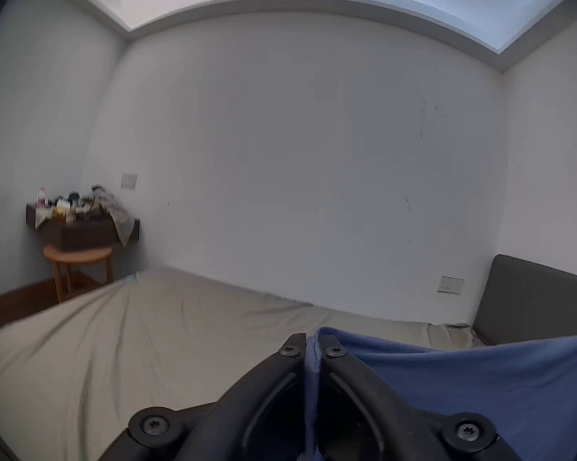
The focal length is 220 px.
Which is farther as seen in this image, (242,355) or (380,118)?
(380,118)

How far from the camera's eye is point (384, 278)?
1.084 metres

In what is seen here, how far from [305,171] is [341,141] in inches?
9.82

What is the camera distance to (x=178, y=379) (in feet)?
1.634

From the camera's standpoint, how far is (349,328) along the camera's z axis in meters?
0.972

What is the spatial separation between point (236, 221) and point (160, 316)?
0.635 m

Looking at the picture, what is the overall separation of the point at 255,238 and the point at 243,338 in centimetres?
55.8

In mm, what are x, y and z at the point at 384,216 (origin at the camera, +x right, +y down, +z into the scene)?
(495, -75, 1068)

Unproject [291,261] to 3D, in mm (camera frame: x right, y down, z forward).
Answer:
(16, 164, 1170)

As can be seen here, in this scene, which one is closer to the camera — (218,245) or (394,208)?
(394,208)

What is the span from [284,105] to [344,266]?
37.43 inches

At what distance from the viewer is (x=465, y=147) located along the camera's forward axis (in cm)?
94.5

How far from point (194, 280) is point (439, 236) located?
1.431 m

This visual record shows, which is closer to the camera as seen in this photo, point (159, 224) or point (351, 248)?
point (351, 248)

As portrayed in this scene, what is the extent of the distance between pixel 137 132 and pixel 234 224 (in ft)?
3.648

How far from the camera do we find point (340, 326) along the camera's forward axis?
986 mm

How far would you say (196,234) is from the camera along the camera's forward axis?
4.164 ft

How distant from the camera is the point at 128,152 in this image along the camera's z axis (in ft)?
4.458

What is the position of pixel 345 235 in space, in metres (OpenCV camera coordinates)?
(0.290, 0.024, 1.112)

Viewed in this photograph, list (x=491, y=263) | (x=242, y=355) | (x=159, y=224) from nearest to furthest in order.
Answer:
(x=242, y=355)
(x=491, y=263)
(x=159, y=224)

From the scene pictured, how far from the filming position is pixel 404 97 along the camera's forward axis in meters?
1.003

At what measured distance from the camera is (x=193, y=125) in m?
1.241

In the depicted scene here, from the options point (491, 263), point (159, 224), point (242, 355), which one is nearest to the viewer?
point (242, 355)
